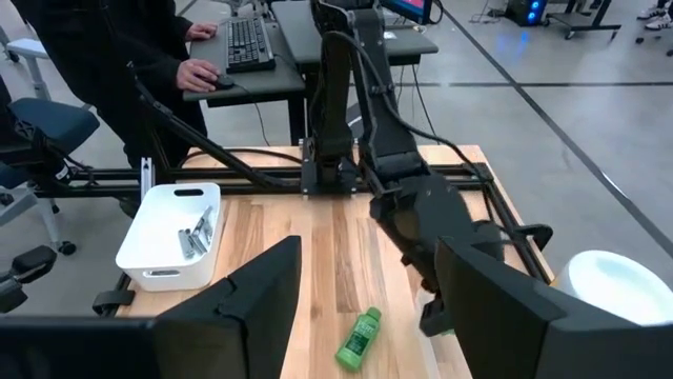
quick q: the spot at pixel (241, 203) under 110 cm from the cam? Return a boolean.
true
Could you estimate how far the spot at pixel (626, 159) is from the camera?
around 239.5 cm
Say which is more distant from the camera: the spot at pixel (597, 266) or the spot at pixel (162, 176).
the spot at pixel (162, 176)
Looking at this photo, what's the depth of the spot at pixel (143, 250)?
around 59.6 cm
the spot at pixel (635, 138) or the spot at pixel (429, 265) nearer to camera
the spot at pixel (429, 265)
Distance between the spot at pixel (635, 138) and the spot at pixel (241, 203) please
around 315.2 cm
I want to know how far the spot at pixel (143, 250) is from the spot at pixel (429, 265).
around 48.9 cm
